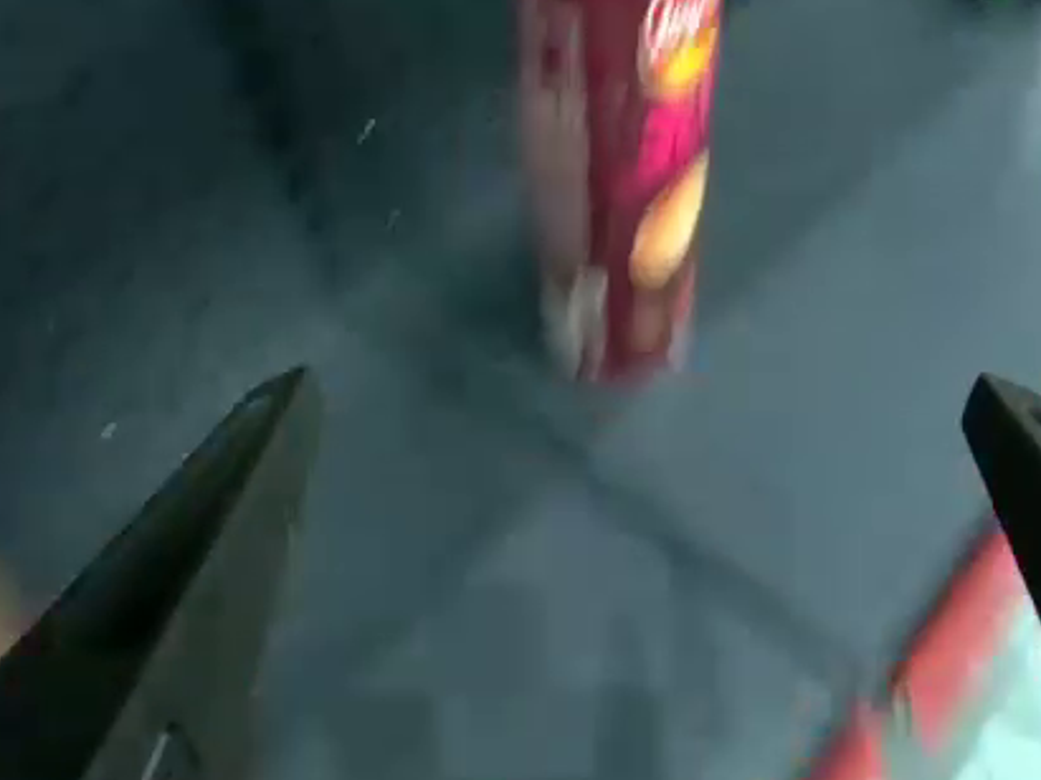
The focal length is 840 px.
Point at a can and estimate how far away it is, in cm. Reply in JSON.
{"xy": [619, 26], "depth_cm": 23.5}
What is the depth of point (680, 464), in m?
0.34
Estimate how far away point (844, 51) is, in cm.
51.3
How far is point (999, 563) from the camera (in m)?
0.31
